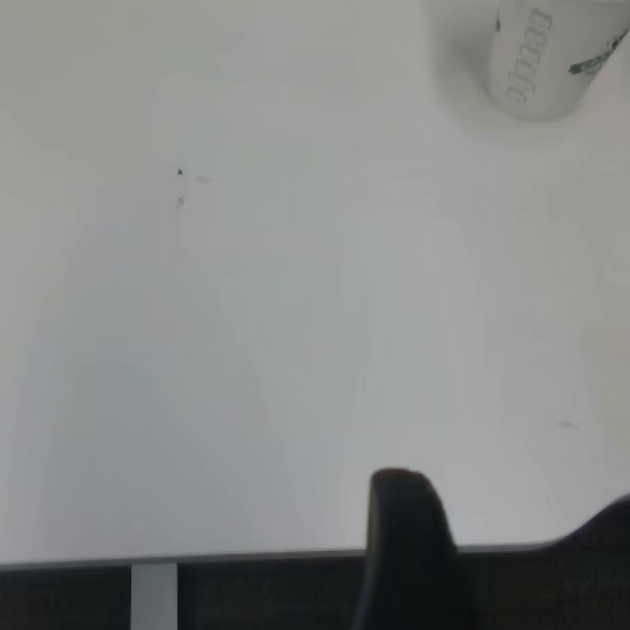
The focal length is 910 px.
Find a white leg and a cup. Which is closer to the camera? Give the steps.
White leg: pixel (151, 581), depth: about 130.9 cm
Cup: pixel (556, 33), depth: about 49.2 cm
Depths: 49.2 < 130.9
Closer to the camera: cup
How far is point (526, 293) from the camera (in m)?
0.526
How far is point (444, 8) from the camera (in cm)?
61.8
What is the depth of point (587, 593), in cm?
129.0
